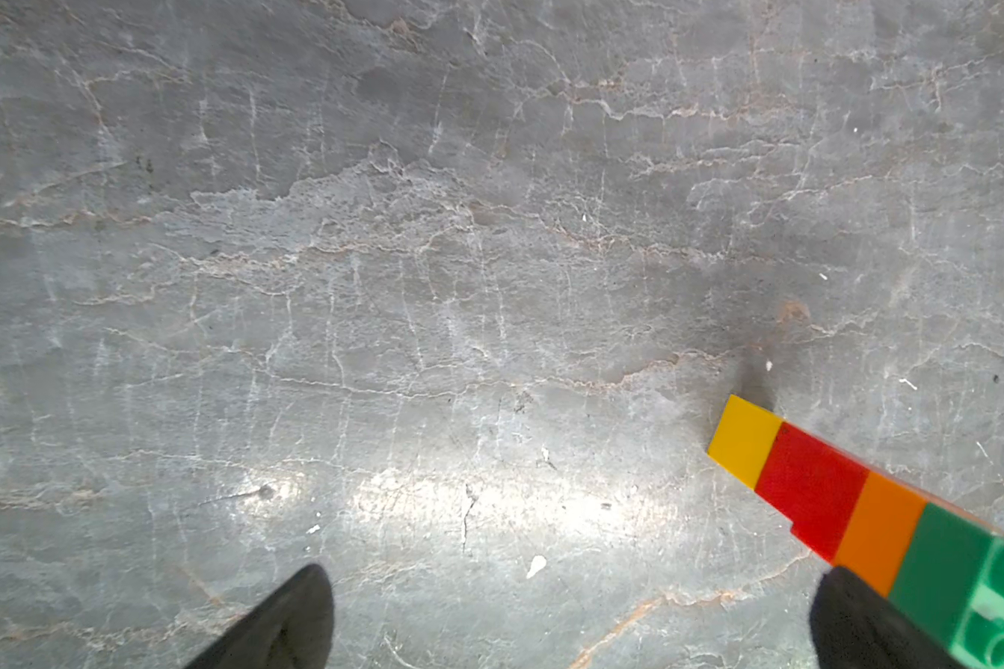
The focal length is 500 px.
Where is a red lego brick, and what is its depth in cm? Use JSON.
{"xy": [813, 478], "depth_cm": 18.4}
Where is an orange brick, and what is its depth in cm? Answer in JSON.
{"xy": [888, 507], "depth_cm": 15.1}
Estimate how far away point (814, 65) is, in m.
0.244
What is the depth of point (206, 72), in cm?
17.0
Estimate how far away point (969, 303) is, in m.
0.300
